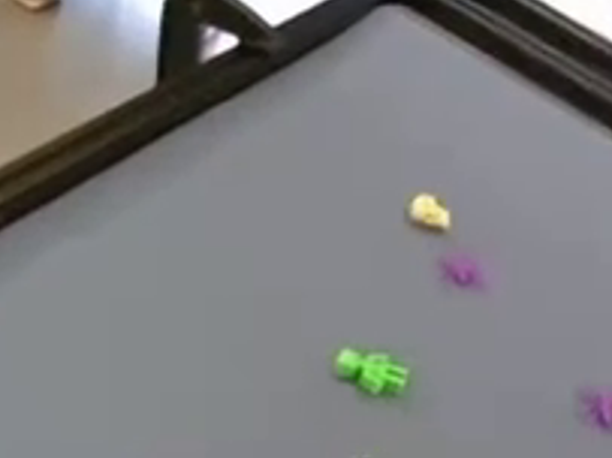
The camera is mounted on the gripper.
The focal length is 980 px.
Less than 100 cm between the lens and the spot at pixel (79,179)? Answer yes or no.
Yes.

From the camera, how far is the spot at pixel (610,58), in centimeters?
Roughly 70 cm.

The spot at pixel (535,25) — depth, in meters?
0.72 m or so.

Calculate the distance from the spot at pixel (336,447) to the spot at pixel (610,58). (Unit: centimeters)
roughly 40 cm

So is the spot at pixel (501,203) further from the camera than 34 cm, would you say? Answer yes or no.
Yes.

